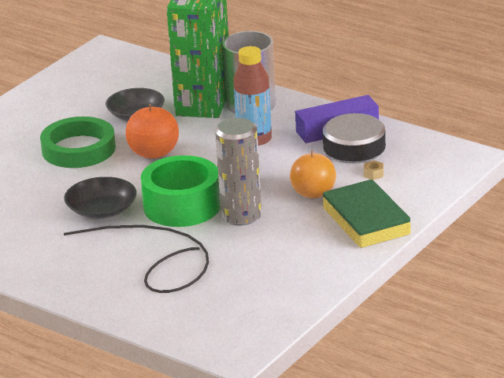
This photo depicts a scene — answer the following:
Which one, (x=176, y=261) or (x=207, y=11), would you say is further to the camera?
(x=207, y=11)

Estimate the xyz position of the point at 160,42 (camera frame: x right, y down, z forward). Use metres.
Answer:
(-0.207, -0.330, 4.683)

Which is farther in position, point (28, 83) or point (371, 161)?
point (28, 83)

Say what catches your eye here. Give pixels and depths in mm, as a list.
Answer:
- sponge (366, 213): 2635 mm
- block (325, 113): 2853 mm

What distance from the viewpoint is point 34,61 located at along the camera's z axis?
4633 mm

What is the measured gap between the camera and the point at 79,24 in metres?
4.787

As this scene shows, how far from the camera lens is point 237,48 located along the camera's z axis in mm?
2942

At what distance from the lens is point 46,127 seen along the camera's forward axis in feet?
9.601

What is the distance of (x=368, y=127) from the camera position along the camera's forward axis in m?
2.808

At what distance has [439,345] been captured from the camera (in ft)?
11.874

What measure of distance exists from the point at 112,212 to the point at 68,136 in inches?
9.94

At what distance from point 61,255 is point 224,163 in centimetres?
23.9

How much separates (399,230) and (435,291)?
1.158m

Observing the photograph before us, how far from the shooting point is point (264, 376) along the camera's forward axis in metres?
2.407

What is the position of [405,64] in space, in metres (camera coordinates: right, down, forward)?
(0.337, -0.273, 4.534)

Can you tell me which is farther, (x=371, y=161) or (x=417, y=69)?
(x=417, y=69)

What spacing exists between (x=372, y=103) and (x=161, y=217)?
376 mm

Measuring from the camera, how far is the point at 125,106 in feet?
9.700
